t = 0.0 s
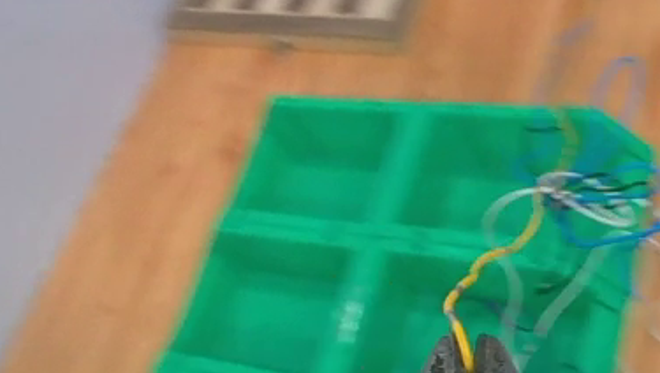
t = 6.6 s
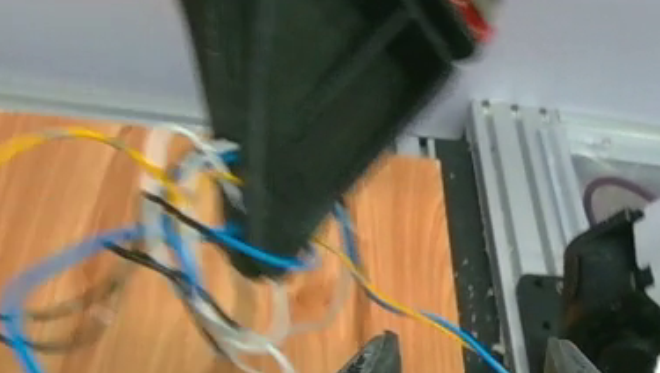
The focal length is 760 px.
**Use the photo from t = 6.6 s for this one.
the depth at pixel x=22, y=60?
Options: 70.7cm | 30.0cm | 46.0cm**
70.7cm

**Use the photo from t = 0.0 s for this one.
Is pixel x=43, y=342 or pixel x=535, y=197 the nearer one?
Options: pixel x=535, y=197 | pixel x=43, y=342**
pixel x=535, y=197

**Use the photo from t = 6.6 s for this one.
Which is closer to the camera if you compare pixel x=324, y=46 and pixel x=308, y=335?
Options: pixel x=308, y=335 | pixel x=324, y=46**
pixel x=324, y=46

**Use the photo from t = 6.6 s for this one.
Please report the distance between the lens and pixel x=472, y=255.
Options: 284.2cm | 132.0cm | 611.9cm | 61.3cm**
61.3cm

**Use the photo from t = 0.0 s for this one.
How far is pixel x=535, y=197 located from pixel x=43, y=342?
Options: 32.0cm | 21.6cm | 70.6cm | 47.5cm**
47.5cm

